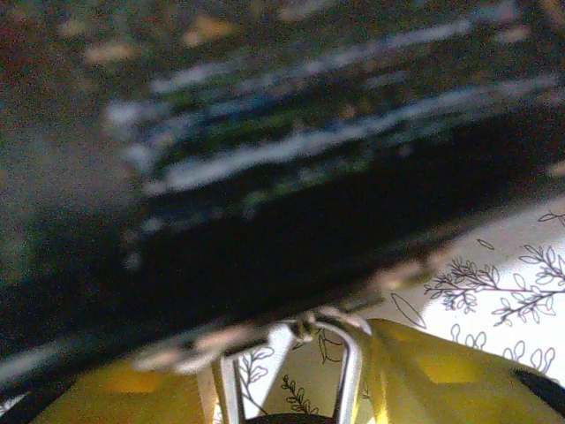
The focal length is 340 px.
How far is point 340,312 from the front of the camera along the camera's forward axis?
100 millimetres

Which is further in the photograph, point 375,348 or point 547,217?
point 547,217

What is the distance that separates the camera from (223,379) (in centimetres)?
9.5

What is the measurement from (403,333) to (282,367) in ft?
0.117

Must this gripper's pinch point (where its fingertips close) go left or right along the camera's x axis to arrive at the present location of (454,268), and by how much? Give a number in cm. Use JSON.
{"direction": "right", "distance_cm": 5.0}

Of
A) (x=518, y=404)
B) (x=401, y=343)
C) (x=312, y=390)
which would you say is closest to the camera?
(x=518, y=404)

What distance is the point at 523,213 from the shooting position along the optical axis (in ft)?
0.358

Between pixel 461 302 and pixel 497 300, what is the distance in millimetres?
12

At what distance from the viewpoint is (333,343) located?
9.8 cm

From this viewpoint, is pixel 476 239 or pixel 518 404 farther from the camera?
pixel 476 239

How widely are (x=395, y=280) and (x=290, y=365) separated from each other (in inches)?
1.55

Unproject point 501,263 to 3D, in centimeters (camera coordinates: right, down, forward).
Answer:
(6.7, 1.6, 10.6)

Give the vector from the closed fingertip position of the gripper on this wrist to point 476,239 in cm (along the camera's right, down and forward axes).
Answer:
(5.8, -2.6, 1.3)

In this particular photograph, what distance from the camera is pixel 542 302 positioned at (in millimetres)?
105

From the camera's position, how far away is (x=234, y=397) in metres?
0.093

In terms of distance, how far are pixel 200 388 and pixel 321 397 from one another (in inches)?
1.46

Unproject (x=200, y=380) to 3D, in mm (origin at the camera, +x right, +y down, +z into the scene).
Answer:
(-19, 38, 77)

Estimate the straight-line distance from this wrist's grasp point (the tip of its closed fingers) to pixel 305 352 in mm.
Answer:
8

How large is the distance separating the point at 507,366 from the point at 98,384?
78 mm

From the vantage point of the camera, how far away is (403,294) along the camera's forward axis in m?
0.102

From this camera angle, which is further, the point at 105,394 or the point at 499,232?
the point at 499,232

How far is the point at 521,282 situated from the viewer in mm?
105

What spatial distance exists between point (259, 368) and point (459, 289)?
0.064 metres

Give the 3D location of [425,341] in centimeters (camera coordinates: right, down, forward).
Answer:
(3.1, 2.9, 7.6)

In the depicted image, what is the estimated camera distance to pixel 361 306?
3.97 inches

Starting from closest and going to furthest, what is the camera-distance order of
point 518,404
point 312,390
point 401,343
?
point 518,404
point 401,343
point 312,390
